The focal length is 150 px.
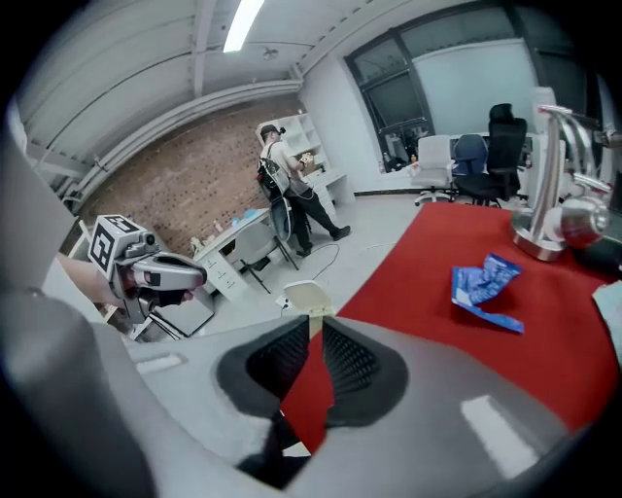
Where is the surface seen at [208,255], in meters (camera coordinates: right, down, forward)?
(-1.296, 0.102, 1.560)

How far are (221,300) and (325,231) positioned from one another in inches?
76.04

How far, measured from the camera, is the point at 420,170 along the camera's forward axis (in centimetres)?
168.5

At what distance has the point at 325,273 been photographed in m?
1.516

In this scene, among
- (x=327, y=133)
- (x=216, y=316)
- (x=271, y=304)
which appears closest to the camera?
(x=271, y=304)

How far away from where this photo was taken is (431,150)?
139.8 cm

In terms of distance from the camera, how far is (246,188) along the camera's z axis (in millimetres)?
2129

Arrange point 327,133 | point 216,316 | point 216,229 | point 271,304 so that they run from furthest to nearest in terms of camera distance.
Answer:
point 327,133, point 216,229, point 216,316, point 271,304

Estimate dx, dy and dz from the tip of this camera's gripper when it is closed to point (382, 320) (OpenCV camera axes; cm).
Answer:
(11.0, 5.8, 9.0)

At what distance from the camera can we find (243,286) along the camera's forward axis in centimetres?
189.9

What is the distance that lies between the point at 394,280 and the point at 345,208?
2.592m

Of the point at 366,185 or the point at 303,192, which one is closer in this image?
the point at 303,192

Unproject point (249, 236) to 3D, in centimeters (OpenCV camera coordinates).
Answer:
(-60.7, -9.4, 129.2)

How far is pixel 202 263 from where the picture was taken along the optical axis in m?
1.527

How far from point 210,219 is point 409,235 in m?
2.447

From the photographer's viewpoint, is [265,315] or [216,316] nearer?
[265,315]

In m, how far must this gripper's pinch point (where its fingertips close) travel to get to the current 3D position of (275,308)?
1.460

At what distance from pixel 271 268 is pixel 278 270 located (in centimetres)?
17.0

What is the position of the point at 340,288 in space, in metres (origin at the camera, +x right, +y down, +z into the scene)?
(0.235, 0.372, 1.275)

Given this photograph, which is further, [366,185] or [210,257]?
[366,185]

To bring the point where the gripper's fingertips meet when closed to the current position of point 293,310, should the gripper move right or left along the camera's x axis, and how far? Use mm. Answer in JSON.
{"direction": "left", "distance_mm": 181}

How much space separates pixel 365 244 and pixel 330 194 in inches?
69.44

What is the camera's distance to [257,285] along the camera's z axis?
6.100 ft

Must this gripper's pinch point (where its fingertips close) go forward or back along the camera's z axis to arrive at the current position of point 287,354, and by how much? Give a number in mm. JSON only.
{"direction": "back", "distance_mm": 27}

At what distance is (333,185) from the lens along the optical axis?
2.795 m

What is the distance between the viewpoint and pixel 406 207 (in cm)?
185.2

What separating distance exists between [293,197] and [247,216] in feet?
3.012
